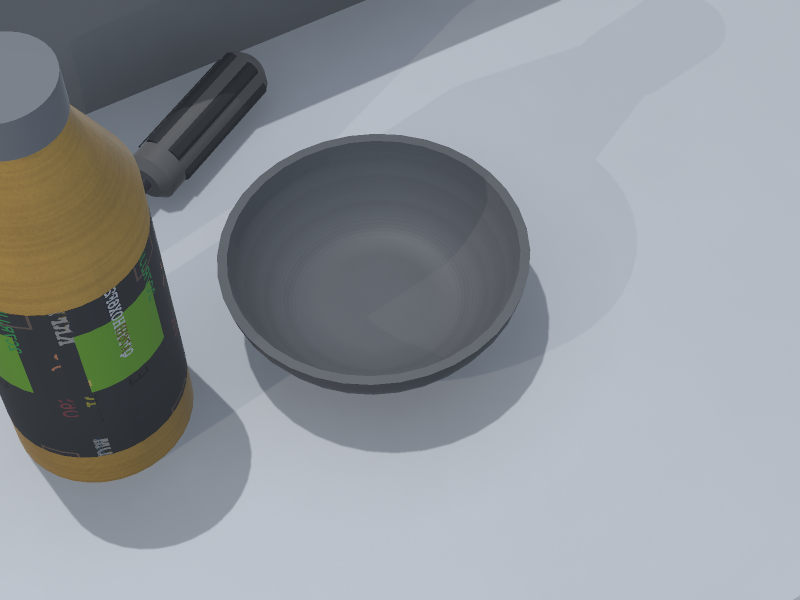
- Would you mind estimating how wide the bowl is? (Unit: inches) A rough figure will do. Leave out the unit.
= 4
